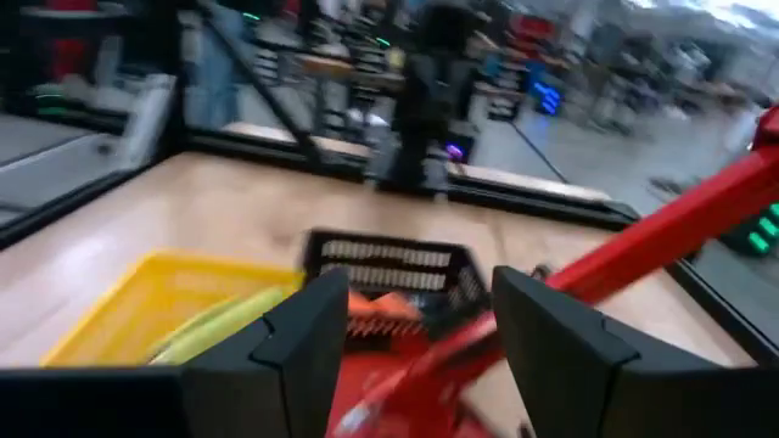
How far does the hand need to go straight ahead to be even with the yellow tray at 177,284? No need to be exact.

About 16 cm.

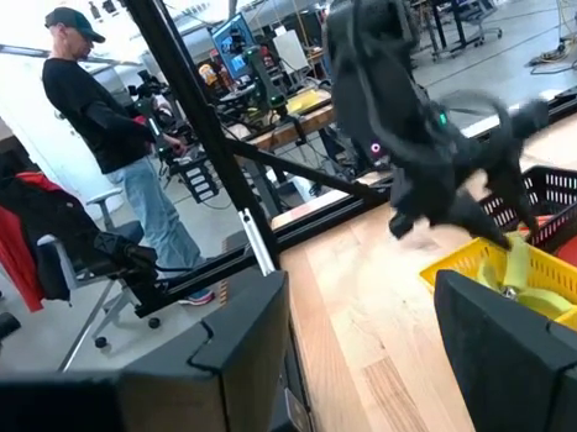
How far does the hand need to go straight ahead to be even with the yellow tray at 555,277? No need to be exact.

About 23 cm.

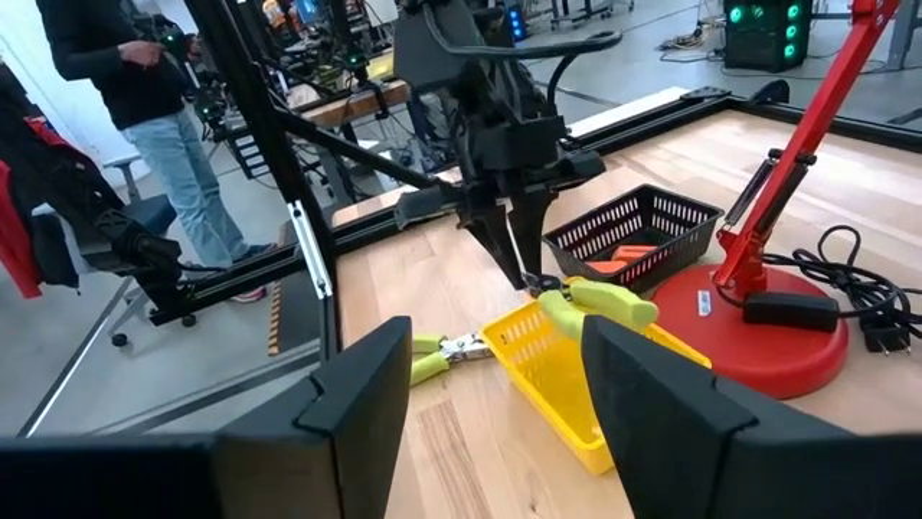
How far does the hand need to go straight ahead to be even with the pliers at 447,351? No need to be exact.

About 31 cm.

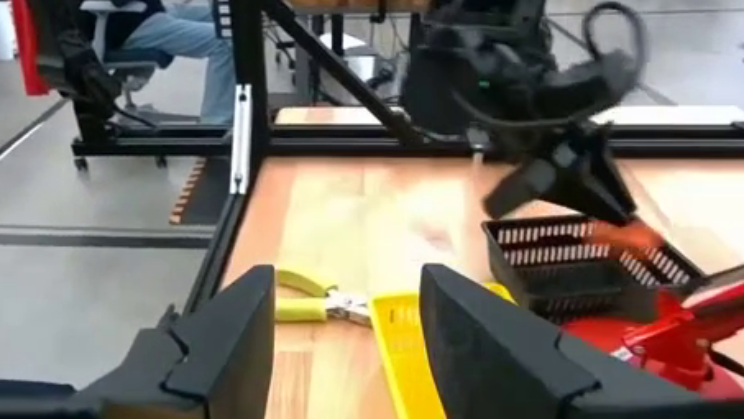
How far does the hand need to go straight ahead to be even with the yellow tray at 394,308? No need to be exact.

About 28 cm.

